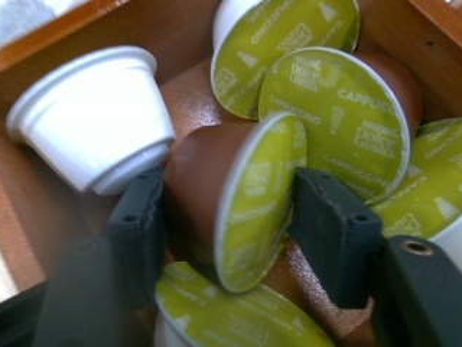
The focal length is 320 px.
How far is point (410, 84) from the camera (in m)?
0.091
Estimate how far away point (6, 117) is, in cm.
9.9
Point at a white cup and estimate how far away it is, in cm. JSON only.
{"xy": [88, 116], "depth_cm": 8.9}
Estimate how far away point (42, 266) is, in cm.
7.4
